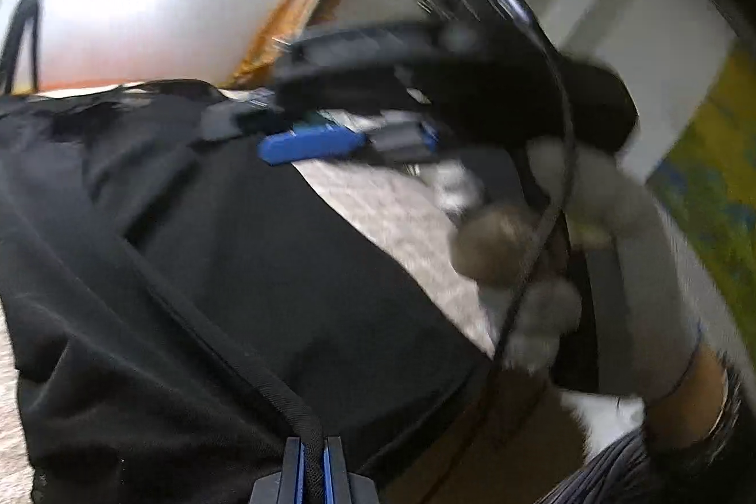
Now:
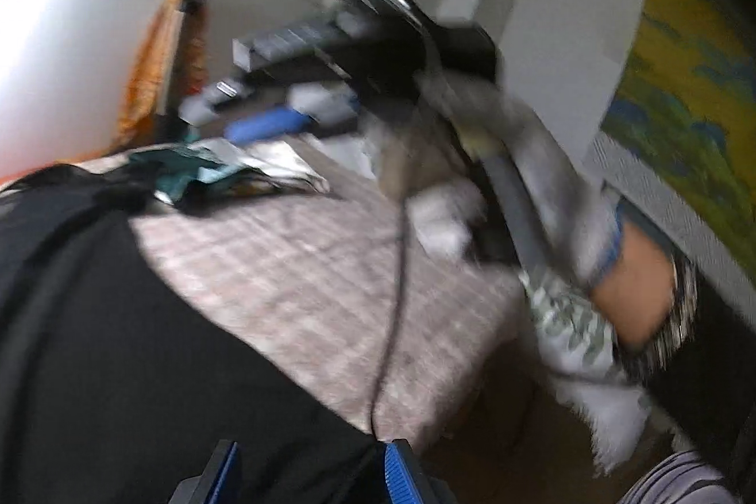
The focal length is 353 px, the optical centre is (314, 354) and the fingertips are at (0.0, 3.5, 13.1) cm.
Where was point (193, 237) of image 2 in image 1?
[328, 176]
